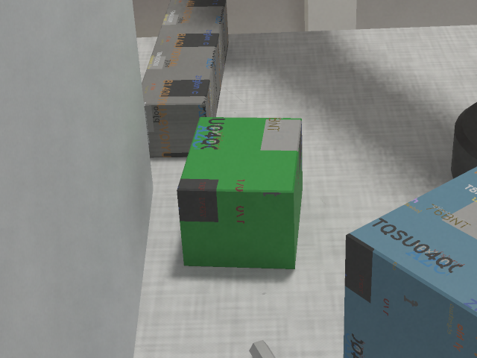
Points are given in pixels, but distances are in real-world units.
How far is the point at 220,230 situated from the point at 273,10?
85.77 inches

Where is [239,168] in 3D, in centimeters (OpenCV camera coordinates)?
(0.1, -0.6, 47.8)

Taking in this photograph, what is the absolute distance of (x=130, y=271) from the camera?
43.2 centimetres

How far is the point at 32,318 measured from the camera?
0.775ft

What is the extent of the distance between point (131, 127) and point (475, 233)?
22.2cm

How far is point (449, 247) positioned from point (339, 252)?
21.0 centimetres

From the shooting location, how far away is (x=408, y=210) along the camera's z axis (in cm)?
30.4

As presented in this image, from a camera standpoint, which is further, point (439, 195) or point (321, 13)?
point (321, 13)

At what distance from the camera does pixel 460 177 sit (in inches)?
12.61

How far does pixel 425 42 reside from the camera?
0.730 meters

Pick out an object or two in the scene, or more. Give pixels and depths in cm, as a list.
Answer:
- box (184, 74): 60.6 cm

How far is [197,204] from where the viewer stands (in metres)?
0.467

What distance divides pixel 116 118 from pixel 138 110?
0.087m

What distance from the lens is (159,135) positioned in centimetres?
58.1

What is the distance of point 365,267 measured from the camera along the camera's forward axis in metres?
0.292

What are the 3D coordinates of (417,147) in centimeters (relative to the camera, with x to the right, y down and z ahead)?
(11.6, -2.0, 58.7)

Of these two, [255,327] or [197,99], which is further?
[197,99]

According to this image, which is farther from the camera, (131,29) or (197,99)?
(197,99)
